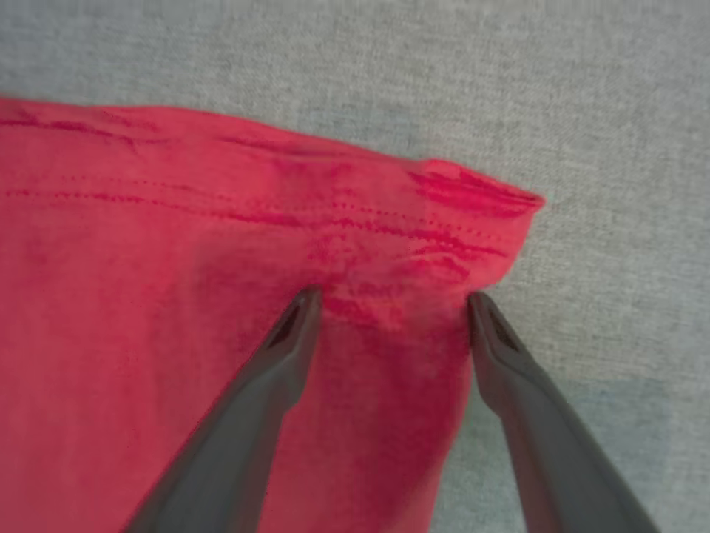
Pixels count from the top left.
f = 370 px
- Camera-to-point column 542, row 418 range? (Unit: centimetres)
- 6.5 centimeters
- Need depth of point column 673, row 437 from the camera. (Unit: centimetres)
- 10.1 centimeters
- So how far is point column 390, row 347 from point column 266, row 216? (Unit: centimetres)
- 5.3 centimeters
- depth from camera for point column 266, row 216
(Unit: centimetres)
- 10.6 centimeters
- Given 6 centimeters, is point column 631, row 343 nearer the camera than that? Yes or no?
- no
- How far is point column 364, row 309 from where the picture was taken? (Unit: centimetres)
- 10.8 centimeters
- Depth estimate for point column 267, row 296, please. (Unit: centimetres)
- 10.9 centimeters
